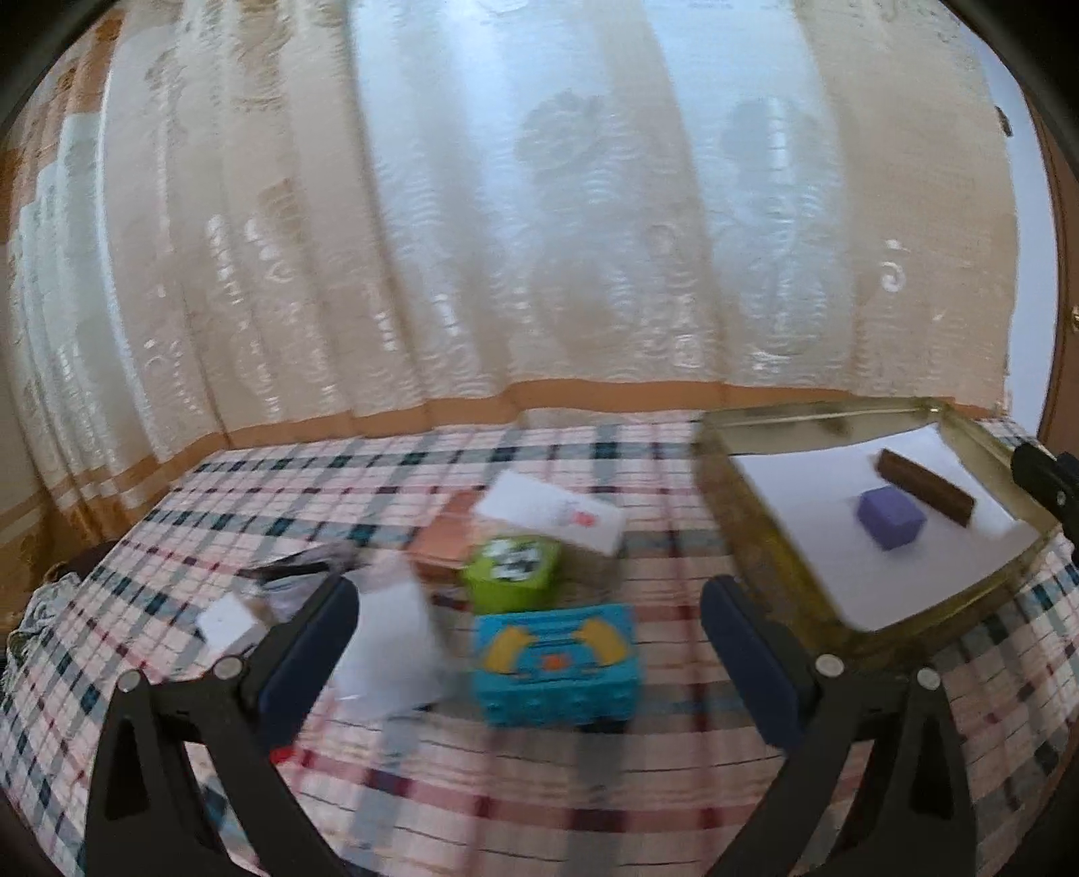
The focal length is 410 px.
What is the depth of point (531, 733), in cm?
14.3
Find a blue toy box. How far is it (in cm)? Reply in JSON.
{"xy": [556, 664], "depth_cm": 14.1}
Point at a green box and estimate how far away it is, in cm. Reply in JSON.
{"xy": [512, 574], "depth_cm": 18.7}
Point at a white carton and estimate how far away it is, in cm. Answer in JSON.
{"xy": [550, 512], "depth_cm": 22.0}
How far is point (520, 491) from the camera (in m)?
0.23
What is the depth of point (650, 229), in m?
0.28
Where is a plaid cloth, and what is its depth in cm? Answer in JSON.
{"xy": [471, 795], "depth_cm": 11.9}
